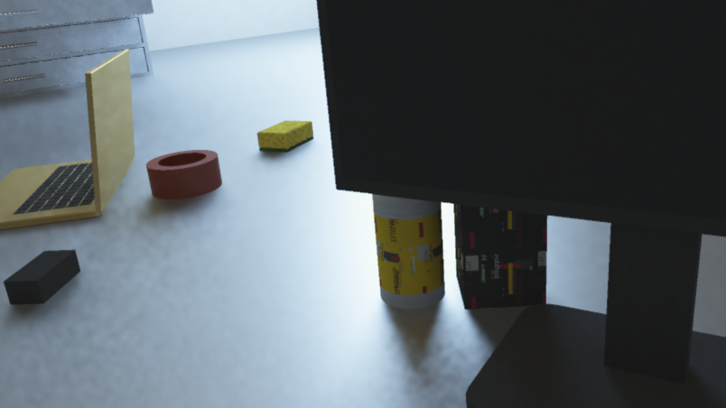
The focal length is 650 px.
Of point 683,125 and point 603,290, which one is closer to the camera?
point 683,125

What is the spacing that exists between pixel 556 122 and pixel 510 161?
0.044m

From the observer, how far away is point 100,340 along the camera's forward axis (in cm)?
60.9

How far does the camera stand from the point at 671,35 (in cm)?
38.6

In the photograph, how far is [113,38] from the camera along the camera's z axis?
2.322 meters

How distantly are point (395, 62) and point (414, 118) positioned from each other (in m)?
0.044

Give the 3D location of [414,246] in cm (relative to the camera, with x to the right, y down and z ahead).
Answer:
(4.7, 3.9, 59.5)

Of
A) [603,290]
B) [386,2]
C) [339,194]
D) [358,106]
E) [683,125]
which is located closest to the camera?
[683,125]

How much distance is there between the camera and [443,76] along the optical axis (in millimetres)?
471

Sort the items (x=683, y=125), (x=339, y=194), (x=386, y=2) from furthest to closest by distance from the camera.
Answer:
(x=339, y=194) → (x=386, y=2) → (x=683, y=125)

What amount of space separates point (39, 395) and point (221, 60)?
2335 millimetres

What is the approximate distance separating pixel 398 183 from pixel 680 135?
20.8 centimetres

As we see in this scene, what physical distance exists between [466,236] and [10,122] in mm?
1594

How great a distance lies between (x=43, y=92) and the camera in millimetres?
2251

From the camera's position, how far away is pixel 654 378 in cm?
47.4

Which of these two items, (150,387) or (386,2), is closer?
(386,2)

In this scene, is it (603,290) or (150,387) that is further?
(603,290)

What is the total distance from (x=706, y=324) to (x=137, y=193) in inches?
32.45

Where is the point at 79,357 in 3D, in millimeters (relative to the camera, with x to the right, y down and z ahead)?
(-257, 139, 584)

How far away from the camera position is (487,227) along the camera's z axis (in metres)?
0.578

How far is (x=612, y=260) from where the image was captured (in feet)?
1.515

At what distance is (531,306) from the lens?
58.4 cm

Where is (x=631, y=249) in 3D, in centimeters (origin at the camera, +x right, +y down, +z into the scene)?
(18.6, 3.2, 45.2)
